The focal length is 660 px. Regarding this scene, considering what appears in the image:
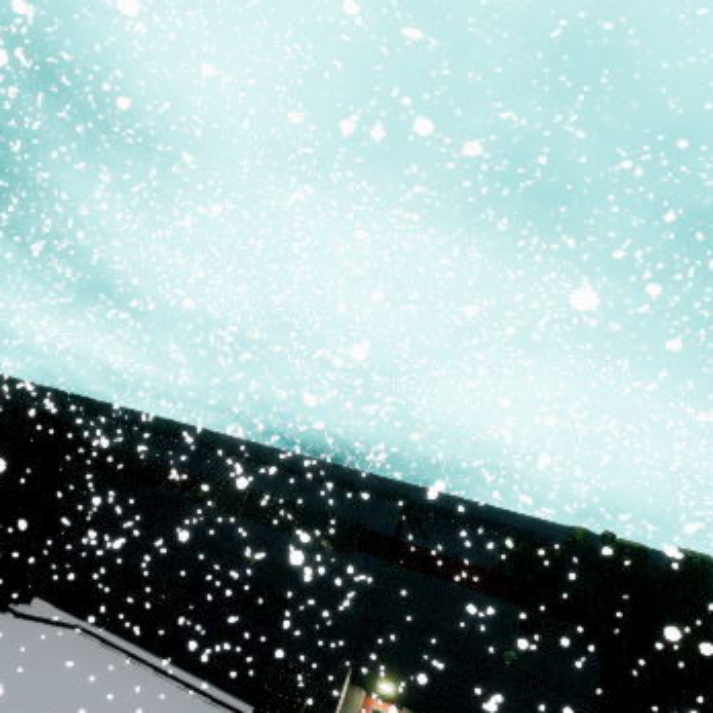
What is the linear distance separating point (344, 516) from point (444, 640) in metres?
6.45

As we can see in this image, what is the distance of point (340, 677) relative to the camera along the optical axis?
86.2 ft

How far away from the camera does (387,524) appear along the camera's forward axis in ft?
94.3

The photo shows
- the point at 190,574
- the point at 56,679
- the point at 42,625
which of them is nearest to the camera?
the point at 56,679

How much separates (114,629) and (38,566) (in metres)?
5.07

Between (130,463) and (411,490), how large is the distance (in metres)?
15.4

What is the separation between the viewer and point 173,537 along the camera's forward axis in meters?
31.2

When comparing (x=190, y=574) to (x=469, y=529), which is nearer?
(x=469, y=529)

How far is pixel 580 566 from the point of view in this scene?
26451 millimetres

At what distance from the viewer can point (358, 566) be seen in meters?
28.4

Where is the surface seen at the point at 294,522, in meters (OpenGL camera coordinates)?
(-3.02, -7.80, -30.18)

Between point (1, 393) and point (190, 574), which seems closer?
point (190, 574)

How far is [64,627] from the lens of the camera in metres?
26.9

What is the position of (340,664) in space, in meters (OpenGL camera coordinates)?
(-0.82, -12.55, -26.50)

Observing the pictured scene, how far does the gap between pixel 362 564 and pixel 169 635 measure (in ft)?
31.8

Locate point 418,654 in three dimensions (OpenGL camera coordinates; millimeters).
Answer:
(2211, -11760, -26236)

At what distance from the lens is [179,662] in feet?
93.7

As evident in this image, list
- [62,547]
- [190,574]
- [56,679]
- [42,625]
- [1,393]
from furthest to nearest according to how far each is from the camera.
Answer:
[1,393] → [62,547] → [190,574] → [42,625] → [56,679]

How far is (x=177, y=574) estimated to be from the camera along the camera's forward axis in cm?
3026

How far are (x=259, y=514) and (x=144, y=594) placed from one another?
6.89m

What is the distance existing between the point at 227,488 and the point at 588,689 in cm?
1698

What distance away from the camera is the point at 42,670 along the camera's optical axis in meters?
18.0
